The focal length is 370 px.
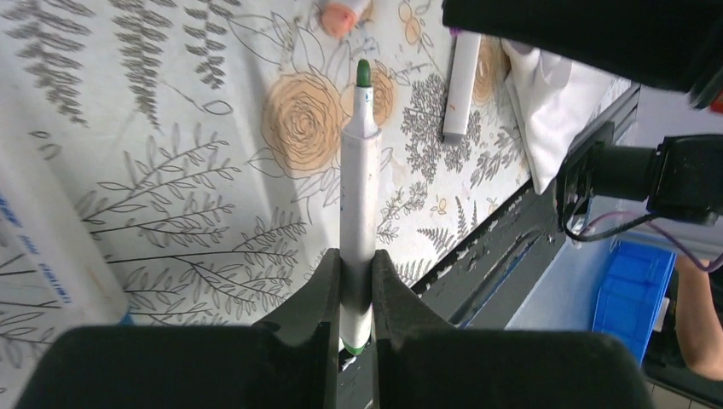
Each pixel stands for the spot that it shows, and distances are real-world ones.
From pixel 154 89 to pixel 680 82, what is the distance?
0.149 m

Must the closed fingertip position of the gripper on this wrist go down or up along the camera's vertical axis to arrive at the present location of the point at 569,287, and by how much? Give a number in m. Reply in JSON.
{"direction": "down", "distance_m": 0.095}

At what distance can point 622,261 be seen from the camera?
0.713m

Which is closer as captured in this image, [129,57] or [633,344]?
[129,57]

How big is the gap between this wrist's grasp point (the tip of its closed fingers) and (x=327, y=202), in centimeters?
2.8

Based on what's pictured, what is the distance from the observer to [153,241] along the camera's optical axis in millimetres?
112

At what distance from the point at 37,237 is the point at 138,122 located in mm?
38

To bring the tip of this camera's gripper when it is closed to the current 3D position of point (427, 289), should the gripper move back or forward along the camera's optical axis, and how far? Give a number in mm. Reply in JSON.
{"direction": "forward", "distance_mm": 88}

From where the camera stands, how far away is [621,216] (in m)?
0.632

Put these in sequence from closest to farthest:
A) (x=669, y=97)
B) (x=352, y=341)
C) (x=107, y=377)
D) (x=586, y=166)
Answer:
(x=107, y=377)
(x=352, y=341)
(x=586, y=166)
(x=669, y=97)

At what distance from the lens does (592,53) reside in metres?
0.115

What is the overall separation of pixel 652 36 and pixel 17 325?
191 mm

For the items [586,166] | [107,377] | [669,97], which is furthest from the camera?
[669,97]

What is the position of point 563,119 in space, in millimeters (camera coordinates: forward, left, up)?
(293, -161, 71)

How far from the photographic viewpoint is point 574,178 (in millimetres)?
401

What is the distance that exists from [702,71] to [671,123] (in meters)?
0.704

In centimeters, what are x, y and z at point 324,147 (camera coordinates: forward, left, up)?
(15.4, 1.6, 2.5)

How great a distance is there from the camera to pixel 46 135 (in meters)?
0.090

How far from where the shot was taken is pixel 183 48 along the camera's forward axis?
0.355 feet

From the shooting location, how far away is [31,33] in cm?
8.5

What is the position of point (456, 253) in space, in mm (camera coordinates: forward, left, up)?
(259, -66, -32)

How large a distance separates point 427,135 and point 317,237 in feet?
0.294

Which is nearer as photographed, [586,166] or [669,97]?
[586,166]

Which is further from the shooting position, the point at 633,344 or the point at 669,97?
the point at 633,344

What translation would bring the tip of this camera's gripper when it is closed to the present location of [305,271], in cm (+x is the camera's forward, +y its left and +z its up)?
(1.1, 2.2, -0.8)

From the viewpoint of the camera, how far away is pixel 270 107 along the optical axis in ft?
0.436

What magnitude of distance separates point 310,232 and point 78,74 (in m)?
0.094
